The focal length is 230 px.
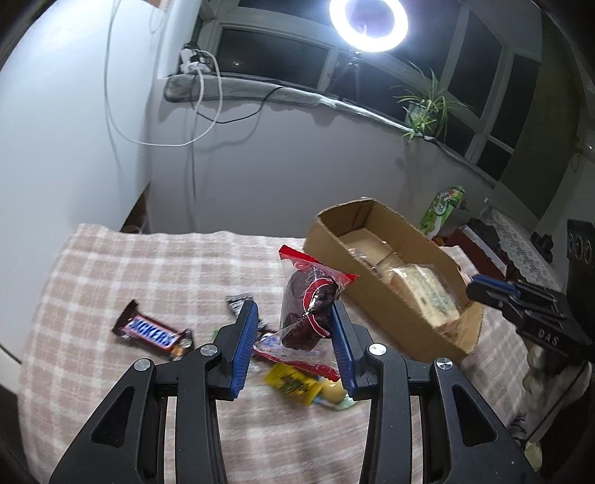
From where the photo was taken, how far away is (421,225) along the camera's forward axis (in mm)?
942

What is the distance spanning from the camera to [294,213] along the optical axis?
2.566ft

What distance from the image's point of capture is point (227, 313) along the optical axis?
22.0cm

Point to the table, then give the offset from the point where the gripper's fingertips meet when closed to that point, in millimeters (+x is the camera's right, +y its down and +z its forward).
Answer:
[122, 274], offset (-196, -4, 78)

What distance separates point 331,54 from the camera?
0.969 meters

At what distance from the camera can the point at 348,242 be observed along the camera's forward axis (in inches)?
14.12

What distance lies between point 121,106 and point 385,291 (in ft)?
1.810

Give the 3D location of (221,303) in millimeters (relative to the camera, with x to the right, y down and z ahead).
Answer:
(-75, 59, 226)

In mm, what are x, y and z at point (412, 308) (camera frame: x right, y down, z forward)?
(120, 61, 201)

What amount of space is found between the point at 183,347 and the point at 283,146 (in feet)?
1.927

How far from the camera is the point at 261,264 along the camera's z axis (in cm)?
28.3

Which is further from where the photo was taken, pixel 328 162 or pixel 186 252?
pixel 328 162

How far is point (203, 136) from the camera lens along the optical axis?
544mm

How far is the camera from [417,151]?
2.267 feet

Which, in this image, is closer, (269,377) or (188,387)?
(188,387)

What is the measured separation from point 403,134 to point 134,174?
2.692 feet

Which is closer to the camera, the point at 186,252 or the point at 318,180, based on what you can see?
the point at 186,252

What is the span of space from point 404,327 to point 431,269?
124 millimetres
